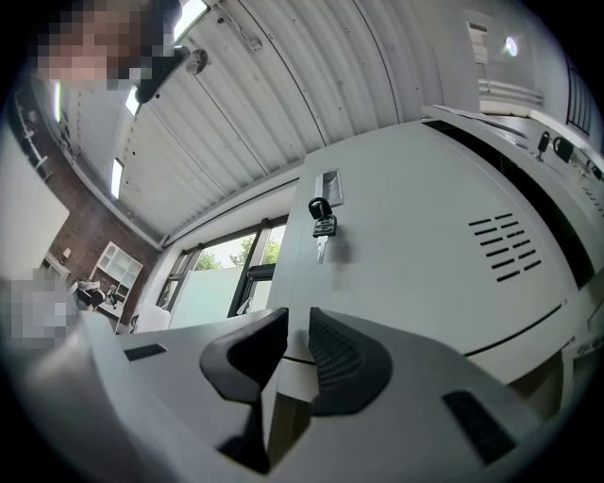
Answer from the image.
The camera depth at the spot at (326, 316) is 9 centimetres.
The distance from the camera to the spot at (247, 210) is 164 centimetres.
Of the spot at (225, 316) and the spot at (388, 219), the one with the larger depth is the spot at (225, 316).
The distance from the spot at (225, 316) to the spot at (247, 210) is 118 centimetres.
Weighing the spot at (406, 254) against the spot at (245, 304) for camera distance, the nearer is the spot at (406, 254).
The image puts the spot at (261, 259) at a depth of 140 centimetres.
